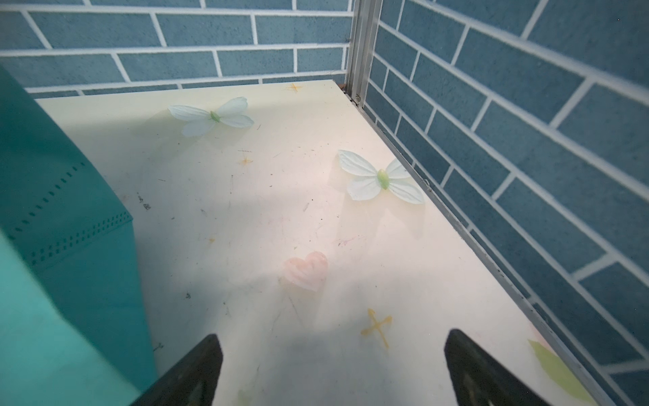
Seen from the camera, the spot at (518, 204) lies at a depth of 232mm.
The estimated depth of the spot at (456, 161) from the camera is 293mm.
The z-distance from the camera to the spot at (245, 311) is 164mm.
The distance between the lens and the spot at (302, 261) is 193mm.
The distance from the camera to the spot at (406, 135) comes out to 373mm.
